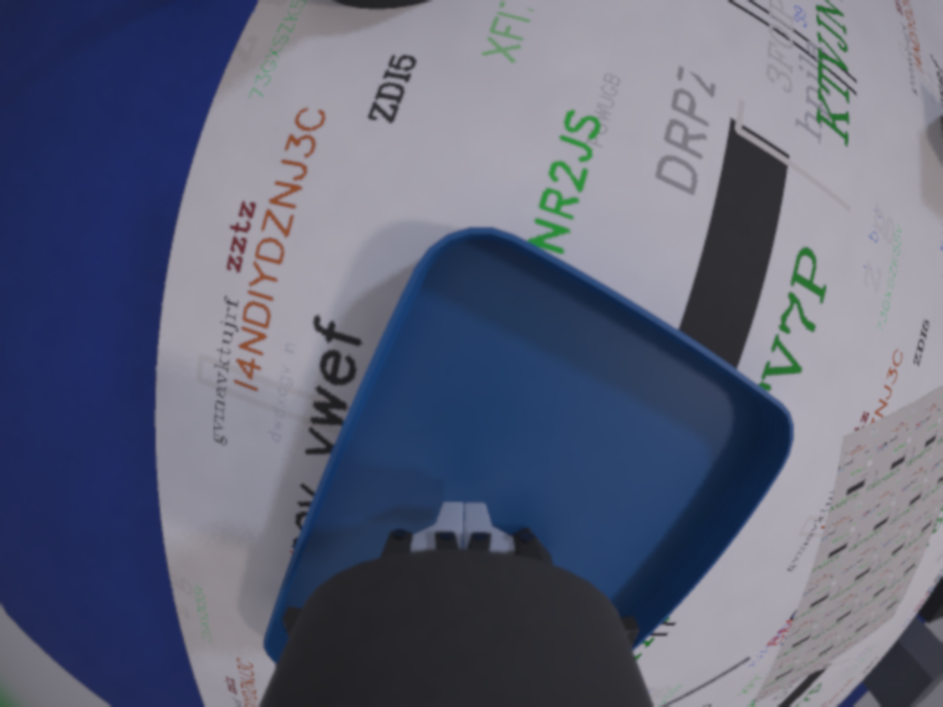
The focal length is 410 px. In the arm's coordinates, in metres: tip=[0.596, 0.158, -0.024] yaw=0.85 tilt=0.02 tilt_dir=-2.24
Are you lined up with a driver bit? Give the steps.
Driver bit: at (706, 684)
Going straight down, the gripper lands at: (464, 502)
Offset right in the image ≈ 0.188 m
Offset up in the image ≈ -0.186 m
Image right, in the arm's axes = (cos(yaw), sin(yaw)) = (cos(0.85), sin(0.85)) = (0.660, 0.751)
Image up, in the arm's axes = (-sin(yaw), cos(yaw)) = (-0.751, 0.660)
Move = offset right * image right + offset up * image up = 0.188 * (0.660, 0.751) + (-0.186) * (-0.751, 0.660) = (0.264, 0.018) m
New position = tip + move = (0.596, 0.158) + (0.264, 0.018) = (0.860, 0.176) m
Length of the move = sqrt(0.264^2 + 0.018^2) = 0.265 m
Lined up (within 0.02 m)? 0.265 >= 0.02, so no
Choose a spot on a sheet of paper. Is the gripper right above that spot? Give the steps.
Sheet of paper: at (868, 538)
Going straight down, the gripper lands at: (464, 502)
Offset right in the image ≈ 0.301 m
Offset up in the image ≈ -0.067 m
Image right, in the arm's axes = (cos(yaw), sin(yaw)) = (cos(0.85), sin(0.85)) = (0.660, 0.751)
Image up, in the arm's axes = (-sin(yaw), cos(yaw)) = (-0.751, 0.660)
Move = offset right * image right + offset up * image up = 0.301 * (0.660, 0.751) + (-0.067) * (-0.751, 0.660) = (0.249, 0.182) m
New position = tip + move = (0.596, 0.158) + (0.249, 0.182) = (0.845, 0.340) m
Length of the move = sqrt(0.249^2 + 0.182^2) = 0.308 m
Lined up (within 0.02 m)? 0.308 >= 0.02, so no
